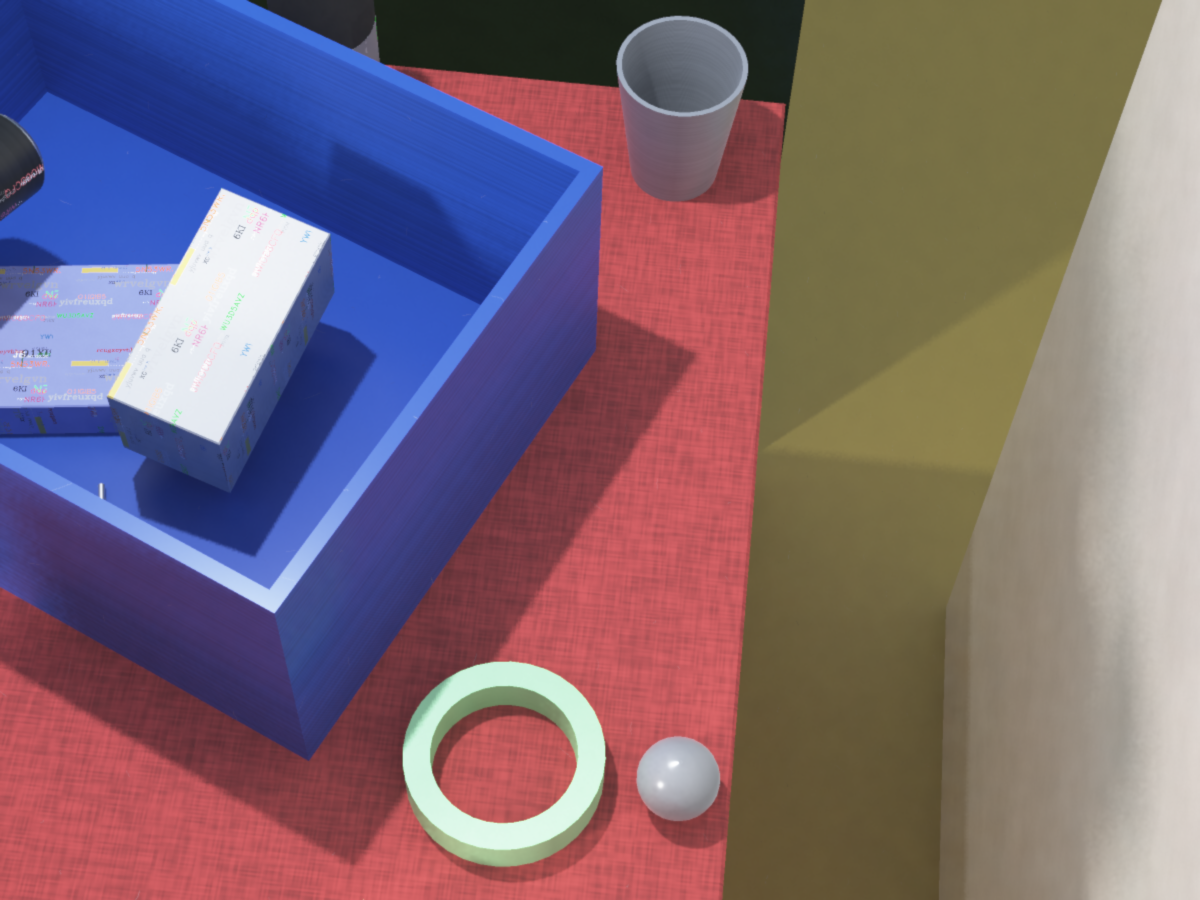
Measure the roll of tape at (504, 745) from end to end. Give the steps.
Physical size ≈ 10.6 cm
Endpoints: (504, 662), (504, 865)
Size in pixels = 865 - 662 = 203 px
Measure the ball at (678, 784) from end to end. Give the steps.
Physical size ≈ 4.1 cm
Endpoints: (678, 737), (678, 820)
Size in pixels = 820 - 737 = 83 px
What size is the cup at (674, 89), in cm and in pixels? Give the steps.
Physical size ≈ 11.0 cm
Endpoints: (643, 190), (697, 18)
Size in pixels = sqrt((697 - 643)^2 + (190 - 18)^2) = 180 px
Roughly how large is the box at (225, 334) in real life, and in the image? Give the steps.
Physical size ≈ 15.1 cm
Endpoints: (159, 462), (287, 216)
Size in pixels = sqrt((287 - 159)^2 + (462 - 216)^2) = 277 px
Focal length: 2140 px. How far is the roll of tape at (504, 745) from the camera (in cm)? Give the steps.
Depth = focal length * physical size / size in pixels = 2140 * 10.6 / 203 = 111.7 cm
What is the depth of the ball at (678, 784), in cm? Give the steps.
Depth = focal length * physical size / size in pixels = 2140 * 4.1 / 83 = 105.7 cm
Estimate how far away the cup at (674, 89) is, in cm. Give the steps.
Depth = focal length * physical size / size in pixels = 2140 * 11.0 / 180 = 130.8 cm
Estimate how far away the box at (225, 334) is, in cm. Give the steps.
Depth = focal length * physical size / size in pixels = 2140 * 15.1 / 277 = 116.7 cm
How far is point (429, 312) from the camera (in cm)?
126.3
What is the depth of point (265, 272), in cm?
113.8
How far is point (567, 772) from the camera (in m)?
1.118
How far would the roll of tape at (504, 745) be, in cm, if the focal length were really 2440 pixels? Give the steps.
Depth = focal length * physical size / size in pixels = 2440 * 10.6 / 203 = 127.4 cm
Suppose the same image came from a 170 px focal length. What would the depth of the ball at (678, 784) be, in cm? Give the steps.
Depth = focal length * physical size / size in pixels = 170 * 4.1 / 83 = 8.4 cm
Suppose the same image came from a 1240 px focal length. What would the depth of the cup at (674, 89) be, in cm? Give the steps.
Depth = focal length * physical size / size in pixels = 1240 * 11.0 / 180 = 75.8 cm
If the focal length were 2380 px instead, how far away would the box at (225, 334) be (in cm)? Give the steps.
Depth = focal length * physical size / size in pixels = 2380 * 15.1 / 277 = 129.7 cm
